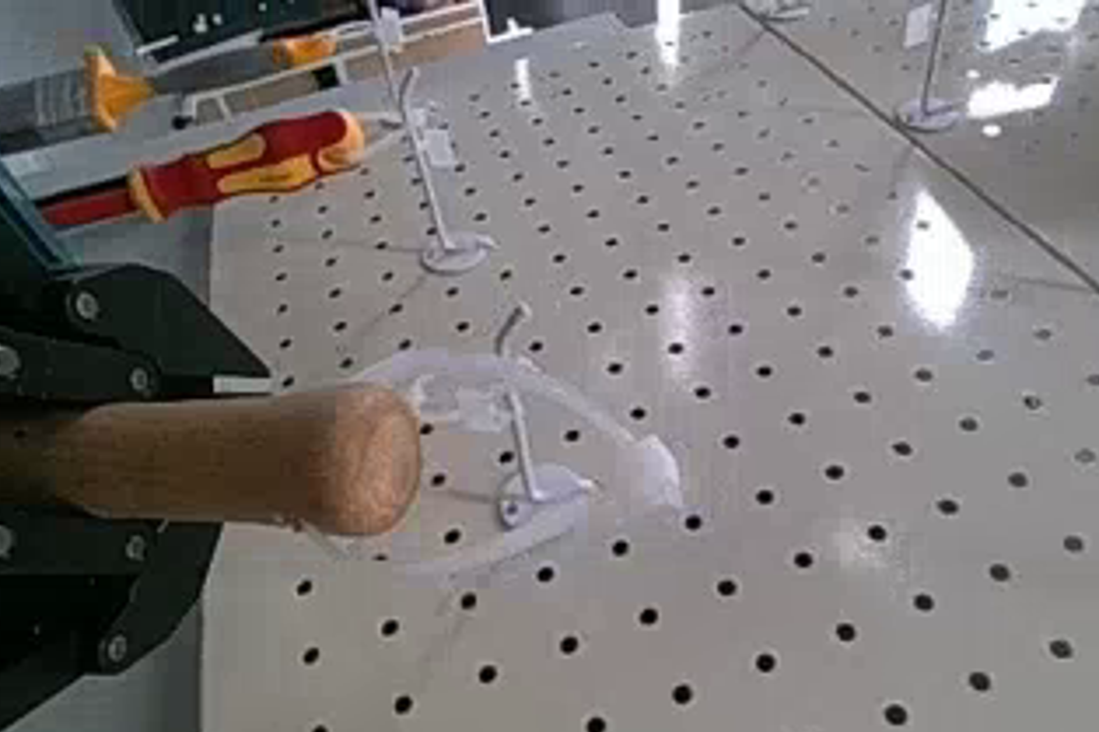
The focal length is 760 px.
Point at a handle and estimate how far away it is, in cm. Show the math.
Position in the image: (292, 148)
Edge pixels: (138, 204), (360, 130)
Span in pixels = √((360 - 138)² + (204 - 130)²) = 234 px
Real span ≈ 10.1 cm
Depth = focal length · real span / span in pixels = 760 · 10.1 / 234 = 32.8 cm
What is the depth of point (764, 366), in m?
0.33
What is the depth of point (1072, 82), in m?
0.44
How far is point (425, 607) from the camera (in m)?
0.27
